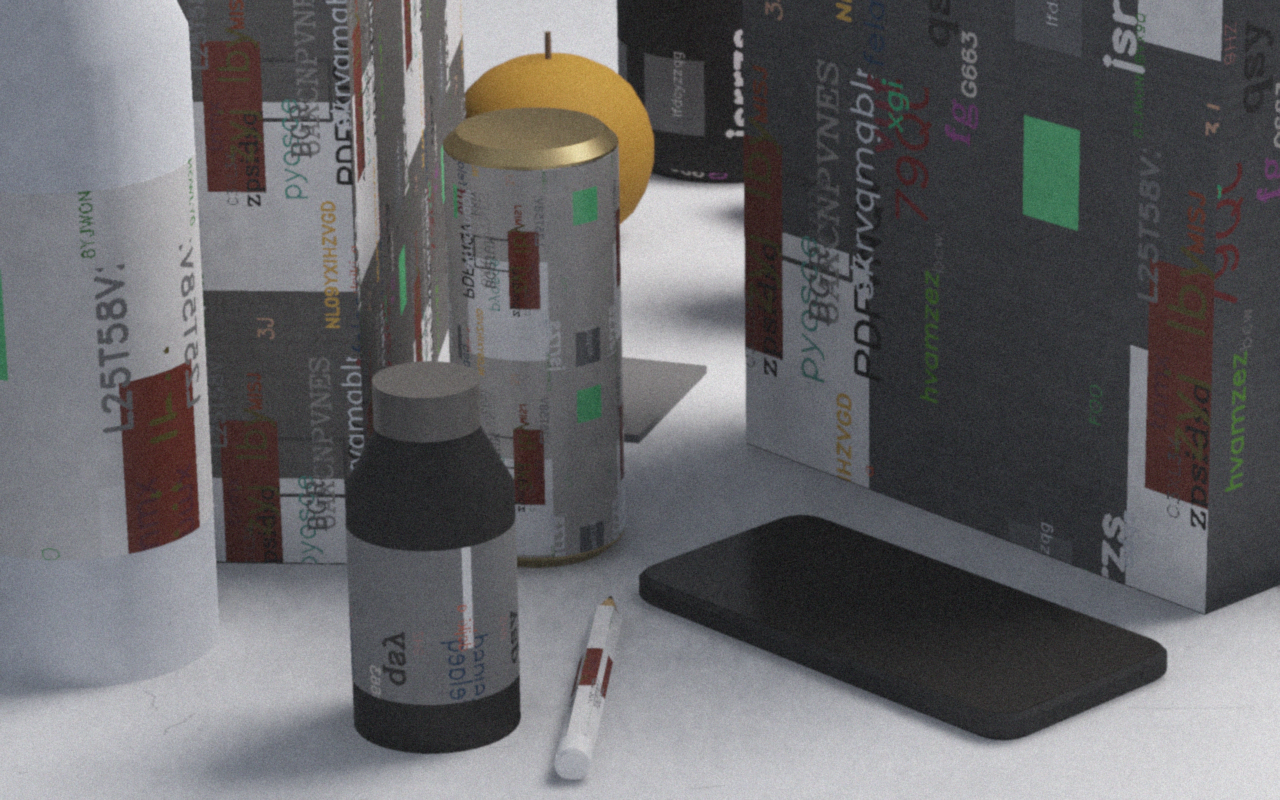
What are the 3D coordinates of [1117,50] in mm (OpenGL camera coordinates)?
(139, 102, -1337)

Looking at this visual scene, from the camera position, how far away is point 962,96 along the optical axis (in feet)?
4.56

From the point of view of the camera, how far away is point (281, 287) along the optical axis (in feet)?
4.54

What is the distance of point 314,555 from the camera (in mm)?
1414

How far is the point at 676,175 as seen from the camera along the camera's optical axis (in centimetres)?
178.0

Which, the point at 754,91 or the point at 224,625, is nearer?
the point at 224,625

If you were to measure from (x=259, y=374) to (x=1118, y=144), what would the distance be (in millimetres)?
269

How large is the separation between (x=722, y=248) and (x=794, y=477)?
0.781 feet

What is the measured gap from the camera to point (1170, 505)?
1.37 m

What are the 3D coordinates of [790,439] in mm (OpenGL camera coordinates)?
(49, -13, -1491)

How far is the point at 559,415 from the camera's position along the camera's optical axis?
1.39 metres

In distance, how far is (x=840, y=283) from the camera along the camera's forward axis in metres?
1.45

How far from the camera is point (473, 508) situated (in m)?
1.26

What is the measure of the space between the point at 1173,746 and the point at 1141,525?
0.11 meters

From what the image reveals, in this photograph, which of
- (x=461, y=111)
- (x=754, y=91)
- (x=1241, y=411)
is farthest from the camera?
(x=461, y=111)

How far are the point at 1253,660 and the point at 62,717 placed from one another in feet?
1.13

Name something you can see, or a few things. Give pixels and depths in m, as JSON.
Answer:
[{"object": "pencil", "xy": [588, 693], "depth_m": 1.297}, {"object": "phone", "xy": [905, 626], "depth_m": 1.342}]

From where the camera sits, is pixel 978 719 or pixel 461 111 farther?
pixel 461 111
